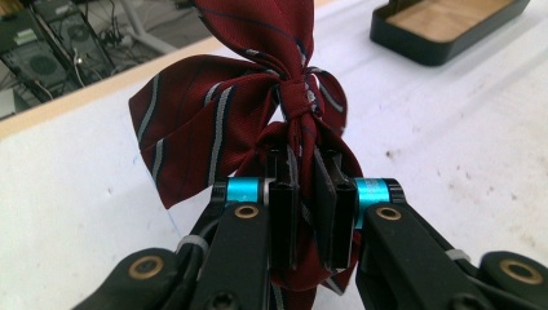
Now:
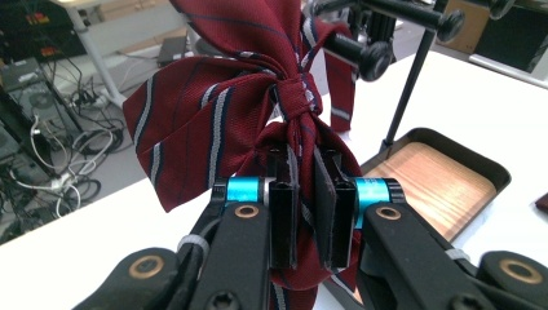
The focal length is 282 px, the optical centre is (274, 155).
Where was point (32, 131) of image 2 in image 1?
[75, 60]
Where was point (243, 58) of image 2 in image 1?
moved
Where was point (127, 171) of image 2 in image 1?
hidden
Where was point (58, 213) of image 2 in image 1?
hidden
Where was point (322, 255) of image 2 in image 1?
on the gripper
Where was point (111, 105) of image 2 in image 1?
[137, 43]
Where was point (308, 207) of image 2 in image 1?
moved
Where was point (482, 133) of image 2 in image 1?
out of view
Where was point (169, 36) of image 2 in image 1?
out of view
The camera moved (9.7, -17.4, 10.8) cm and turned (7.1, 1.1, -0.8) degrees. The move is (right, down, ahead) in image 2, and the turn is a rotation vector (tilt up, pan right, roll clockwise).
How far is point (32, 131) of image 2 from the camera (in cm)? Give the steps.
Match in image 1: (75, 60)
Lens distortion: small
With the camera's turn undone = (75, 60) rotated by (-7.1, -1.1, 0.8) degrees = (75, 94)
Shift in x = 75 - 32 = 43 px
Pixels from centre = 75 - 274 = -199 px
Depth = (focal length × move right - pixels from centre × move ahead) / shift = (282 × 9.7 - (-199) × 10.8) / 43 = (2735.4 - (-2149.2)) / 43 = 4884.6 / 43 = 113.6 cm
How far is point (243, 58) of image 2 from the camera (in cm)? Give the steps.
Match in image 1: it moved, so can't triangulate
Depth by eye ≈ 9.6 cm
